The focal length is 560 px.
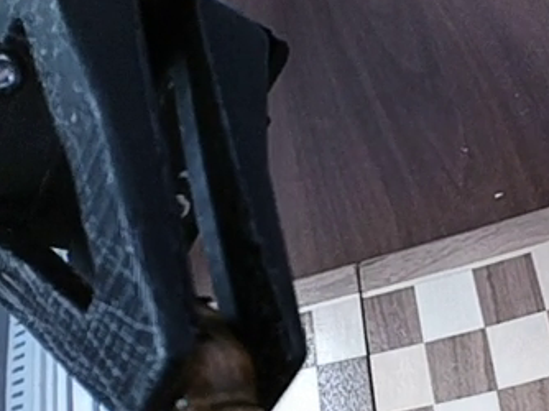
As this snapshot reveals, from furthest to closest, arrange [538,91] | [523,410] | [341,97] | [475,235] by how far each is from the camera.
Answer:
[341,97], [538,91], [475,235], [523,410]

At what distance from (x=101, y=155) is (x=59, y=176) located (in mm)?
43

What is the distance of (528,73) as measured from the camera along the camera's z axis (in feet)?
1.049

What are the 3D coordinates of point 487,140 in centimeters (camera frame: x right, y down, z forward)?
(12.6, -3.9, 31.3)

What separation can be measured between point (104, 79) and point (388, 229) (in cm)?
26.6

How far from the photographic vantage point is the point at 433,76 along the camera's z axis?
35.6 centimetres

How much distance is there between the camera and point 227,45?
0.102 metres

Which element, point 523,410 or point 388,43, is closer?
point 523,410

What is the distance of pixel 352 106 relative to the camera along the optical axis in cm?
38.0

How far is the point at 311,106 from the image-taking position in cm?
40.1

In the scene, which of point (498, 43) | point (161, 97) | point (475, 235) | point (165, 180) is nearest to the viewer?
point (165, 180)

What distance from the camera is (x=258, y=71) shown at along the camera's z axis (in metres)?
0.103

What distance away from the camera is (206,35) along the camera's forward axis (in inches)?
3.89

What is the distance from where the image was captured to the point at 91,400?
376 mm

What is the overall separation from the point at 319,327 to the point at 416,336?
5.3 cm

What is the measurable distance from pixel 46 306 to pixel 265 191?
3.6cm

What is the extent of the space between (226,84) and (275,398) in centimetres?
5.2

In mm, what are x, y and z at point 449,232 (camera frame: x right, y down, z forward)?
(97, 15, 299)

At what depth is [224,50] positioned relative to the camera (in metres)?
0.100

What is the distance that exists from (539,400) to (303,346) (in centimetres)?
19.3

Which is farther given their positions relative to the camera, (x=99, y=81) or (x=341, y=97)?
(x=341, y=97)

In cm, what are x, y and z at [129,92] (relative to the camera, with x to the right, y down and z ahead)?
(-2.0, -1.5, 7.3)

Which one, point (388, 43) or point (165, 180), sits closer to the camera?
point (165, 180)
